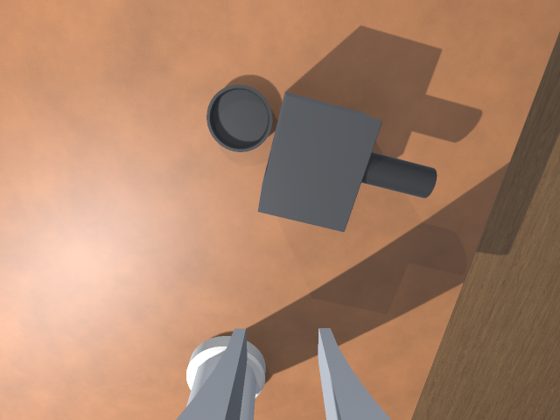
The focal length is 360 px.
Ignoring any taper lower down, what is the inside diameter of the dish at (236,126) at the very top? 5cm.
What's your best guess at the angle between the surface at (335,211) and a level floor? 0 degrees.
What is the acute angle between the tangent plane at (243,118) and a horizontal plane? 0 degrees.
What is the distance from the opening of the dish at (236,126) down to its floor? 1cm.
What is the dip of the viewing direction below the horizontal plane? 70 degrees.
